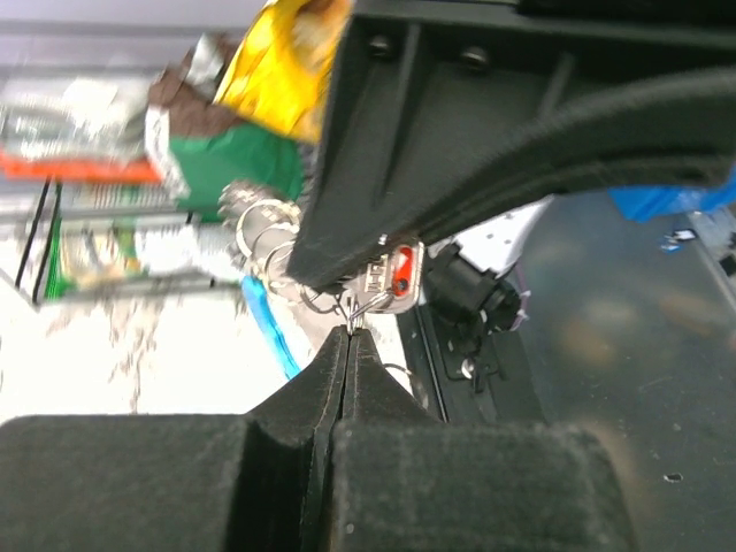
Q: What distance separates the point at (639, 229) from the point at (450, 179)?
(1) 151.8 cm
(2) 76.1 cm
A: 2
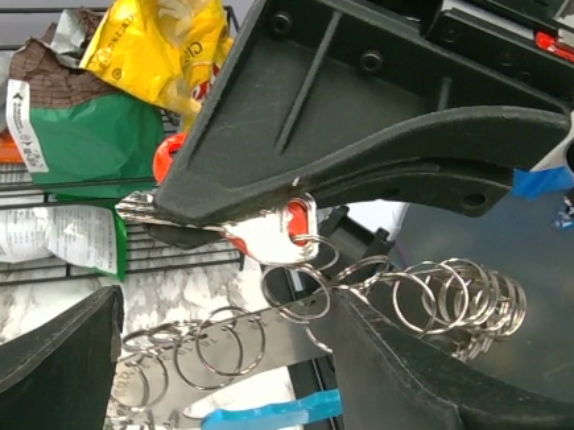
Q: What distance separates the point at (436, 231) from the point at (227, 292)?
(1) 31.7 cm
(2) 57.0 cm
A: 1
